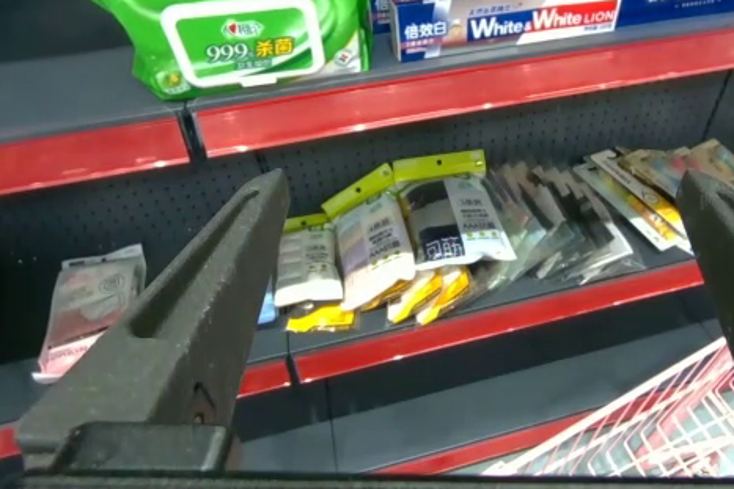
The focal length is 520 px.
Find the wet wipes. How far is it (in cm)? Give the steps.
Position in the image: (230, 10)
Endpoints: (124, 31), (368, 5)
Span in the image = √((368 - 124)² + (31 - 5)²) = 245 px
Physical span ≈ 18.6 cm
Depth = focal length × physical span / span in the image = 520 × 18.6 / 245 = 39.5 cm
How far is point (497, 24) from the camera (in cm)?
48.1
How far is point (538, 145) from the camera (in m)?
0.93
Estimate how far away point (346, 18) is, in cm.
42.2
